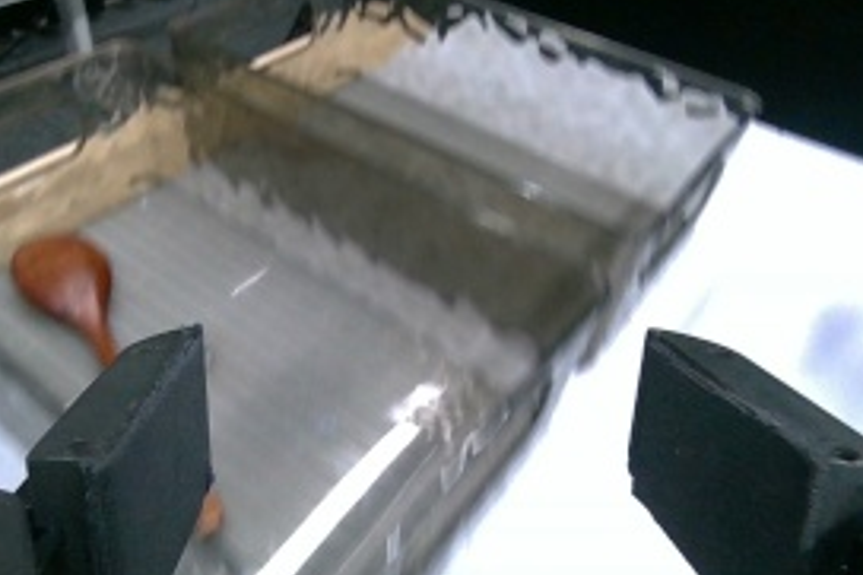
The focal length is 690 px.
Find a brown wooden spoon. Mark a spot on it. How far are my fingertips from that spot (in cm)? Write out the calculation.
Where the fingertips would meet: at (420, 376), depth ≈ 11.4 cm
Brown wooden spoon: at (61, 265), depth ≈ 31.0 cm
Ahead = object depth - fingertip depth = 31.0 - 11.4 = 19.6 cm
Right of the fingertips ≈ -14.5 cm
Down from the fingertips ≈ -3.7 cm
Distance = √(ahead² + right² + down²) = √(19.6² + (-14.5)² + (-3.7)²) = 24.7 cm
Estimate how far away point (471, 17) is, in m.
0.402
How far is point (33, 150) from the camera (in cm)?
32.2
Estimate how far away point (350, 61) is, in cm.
47.5
